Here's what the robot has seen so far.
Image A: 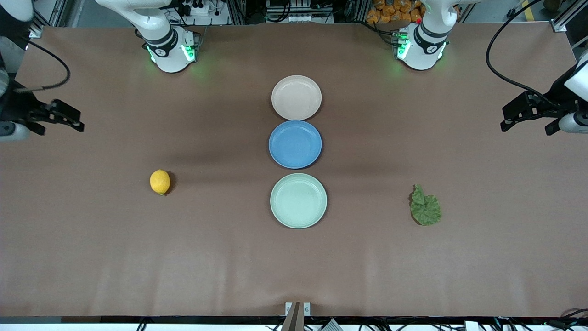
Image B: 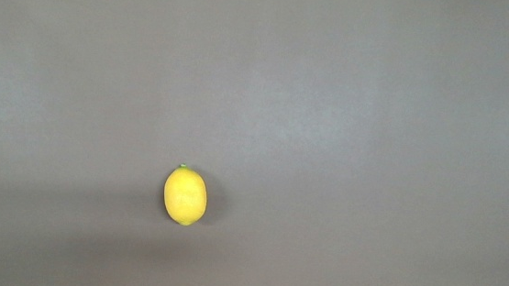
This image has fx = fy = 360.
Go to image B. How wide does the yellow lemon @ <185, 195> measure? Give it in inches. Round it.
3
